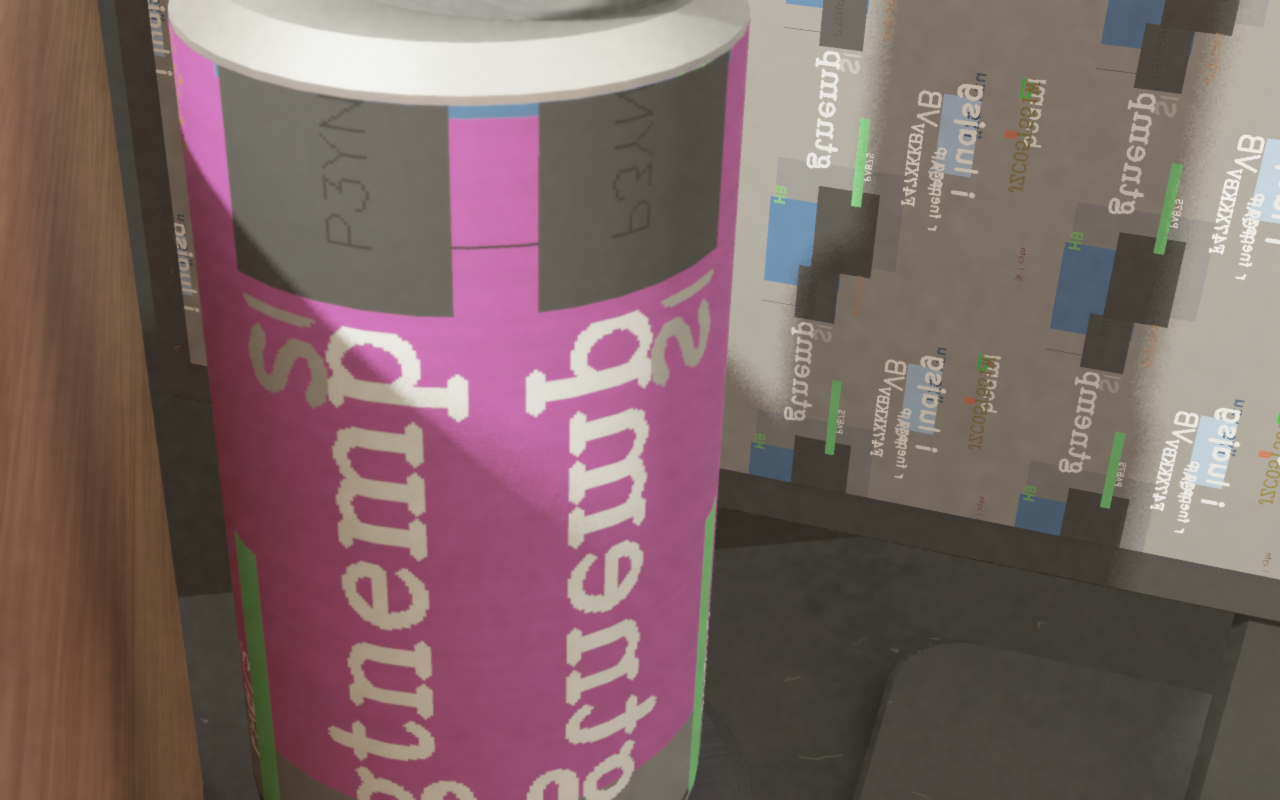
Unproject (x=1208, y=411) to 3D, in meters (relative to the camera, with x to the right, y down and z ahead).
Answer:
(0.116, 0.002, 0.344)

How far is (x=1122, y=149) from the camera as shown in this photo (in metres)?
0.323

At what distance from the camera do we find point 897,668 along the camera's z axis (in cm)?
48.7

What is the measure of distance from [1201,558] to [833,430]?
0.273 ft

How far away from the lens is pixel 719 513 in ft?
2.476

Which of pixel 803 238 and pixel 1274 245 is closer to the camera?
pixel 1274 245

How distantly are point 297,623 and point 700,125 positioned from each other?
0.260 ft

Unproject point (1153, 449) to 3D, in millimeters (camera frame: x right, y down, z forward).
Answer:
(108, 10, 352)

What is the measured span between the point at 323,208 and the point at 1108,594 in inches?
16.29

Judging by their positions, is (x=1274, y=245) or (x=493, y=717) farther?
(x=1274, y=245)

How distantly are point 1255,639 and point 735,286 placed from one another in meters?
0.142

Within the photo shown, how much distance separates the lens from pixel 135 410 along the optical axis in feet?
1.079

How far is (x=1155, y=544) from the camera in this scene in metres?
0.363

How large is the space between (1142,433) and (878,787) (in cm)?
13.9

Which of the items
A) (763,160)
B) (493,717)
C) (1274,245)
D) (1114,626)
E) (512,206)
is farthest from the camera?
(1114,626)

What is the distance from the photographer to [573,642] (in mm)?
204

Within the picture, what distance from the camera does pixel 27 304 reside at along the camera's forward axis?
0.173 meters

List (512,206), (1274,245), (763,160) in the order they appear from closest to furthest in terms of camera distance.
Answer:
(512,206) → (1274,245) → (763,160)

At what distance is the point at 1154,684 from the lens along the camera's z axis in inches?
19.03

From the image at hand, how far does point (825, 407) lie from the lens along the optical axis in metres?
0.371

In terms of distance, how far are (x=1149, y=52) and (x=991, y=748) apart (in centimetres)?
21.6

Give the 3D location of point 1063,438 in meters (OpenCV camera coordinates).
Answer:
(0.090, 0.008, 0.357)

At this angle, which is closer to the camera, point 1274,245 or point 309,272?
point 309,272
